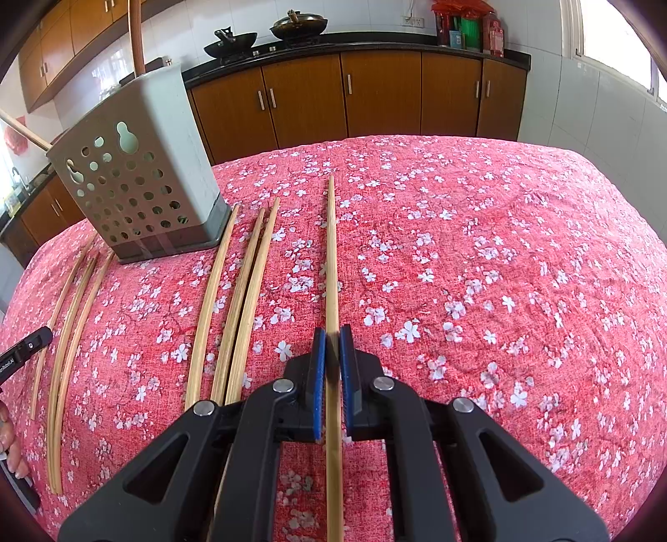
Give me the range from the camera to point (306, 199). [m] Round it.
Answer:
0.21
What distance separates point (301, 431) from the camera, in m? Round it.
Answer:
0.06
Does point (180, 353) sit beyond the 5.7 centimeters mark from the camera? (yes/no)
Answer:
yes
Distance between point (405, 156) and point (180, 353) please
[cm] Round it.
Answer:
27
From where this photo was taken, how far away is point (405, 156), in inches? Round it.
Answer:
10
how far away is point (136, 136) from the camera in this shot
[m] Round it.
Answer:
0.11
